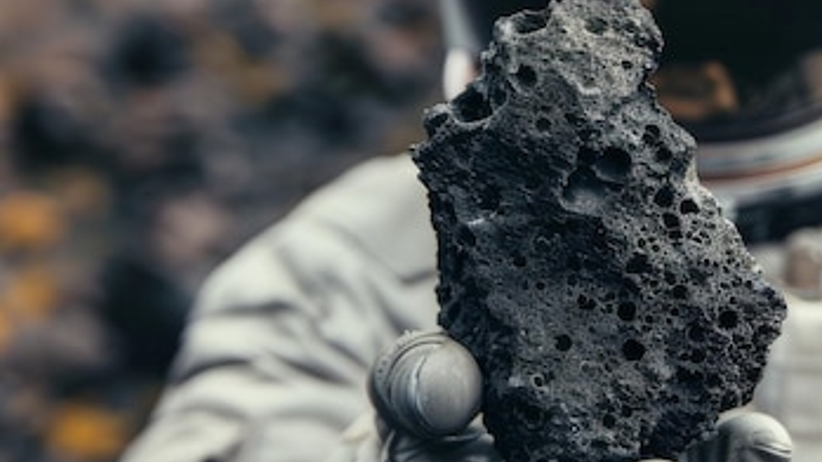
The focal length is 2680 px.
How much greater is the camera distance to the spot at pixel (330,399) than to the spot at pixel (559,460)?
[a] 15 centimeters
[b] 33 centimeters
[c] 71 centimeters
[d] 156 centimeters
b
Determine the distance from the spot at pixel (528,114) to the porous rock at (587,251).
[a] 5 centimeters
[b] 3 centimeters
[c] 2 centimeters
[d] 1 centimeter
a
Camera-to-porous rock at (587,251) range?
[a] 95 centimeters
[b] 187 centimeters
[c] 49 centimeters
a
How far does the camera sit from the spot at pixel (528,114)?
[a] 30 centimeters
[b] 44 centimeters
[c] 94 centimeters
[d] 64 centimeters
c
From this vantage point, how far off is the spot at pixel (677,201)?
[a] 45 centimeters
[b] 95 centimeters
b
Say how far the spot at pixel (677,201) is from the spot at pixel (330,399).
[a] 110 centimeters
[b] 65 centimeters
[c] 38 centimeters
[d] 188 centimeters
c
